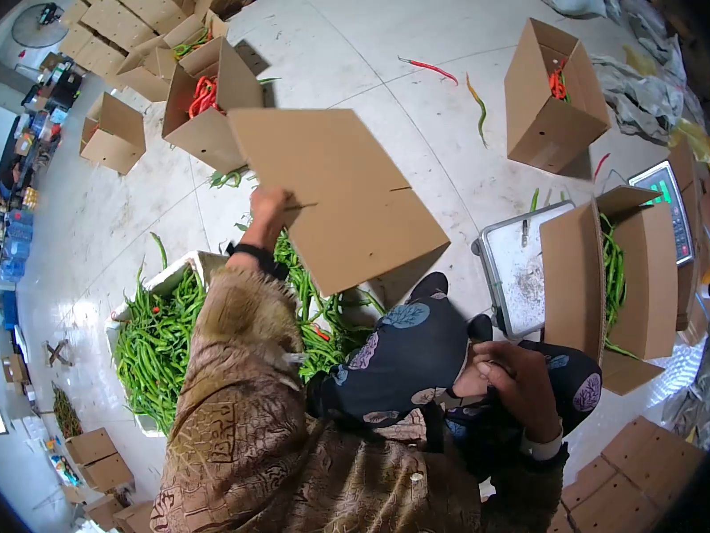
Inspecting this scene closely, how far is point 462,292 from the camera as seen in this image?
71.6 cm

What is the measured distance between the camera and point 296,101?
2.750ft

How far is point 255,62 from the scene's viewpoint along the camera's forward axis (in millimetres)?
900

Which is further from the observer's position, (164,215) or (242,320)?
(164,215)

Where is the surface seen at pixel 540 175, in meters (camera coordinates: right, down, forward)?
(0.591, -0.275, 0.684)

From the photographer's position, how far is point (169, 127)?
573 millimetres

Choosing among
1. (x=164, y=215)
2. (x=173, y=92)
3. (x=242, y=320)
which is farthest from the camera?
(x=164, y=215)

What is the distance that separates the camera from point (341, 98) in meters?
0.81

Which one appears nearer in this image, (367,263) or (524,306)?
(367,263)

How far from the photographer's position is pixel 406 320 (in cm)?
28.0

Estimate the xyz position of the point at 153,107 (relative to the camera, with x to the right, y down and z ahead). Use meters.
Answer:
(-1.113, -0.868, 1.012)

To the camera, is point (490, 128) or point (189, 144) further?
point (490, 128)

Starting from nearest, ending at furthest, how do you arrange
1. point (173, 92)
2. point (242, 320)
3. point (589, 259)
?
1. point (242, 320)
2. point (589, 259)
3. point (173, 92)

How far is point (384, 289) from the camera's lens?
2.446 feet

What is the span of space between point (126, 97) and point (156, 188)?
107.3 cm

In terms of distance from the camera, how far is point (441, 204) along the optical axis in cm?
73.6

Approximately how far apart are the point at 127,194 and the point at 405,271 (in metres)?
1.38

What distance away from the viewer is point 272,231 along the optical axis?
1.421ft

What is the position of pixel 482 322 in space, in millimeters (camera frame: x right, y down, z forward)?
(341, 154, 666)

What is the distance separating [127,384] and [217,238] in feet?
1.96

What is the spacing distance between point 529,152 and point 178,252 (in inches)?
48.49

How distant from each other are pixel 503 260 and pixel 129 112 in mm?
2165

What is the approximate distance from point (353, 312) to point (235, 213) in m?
0.51
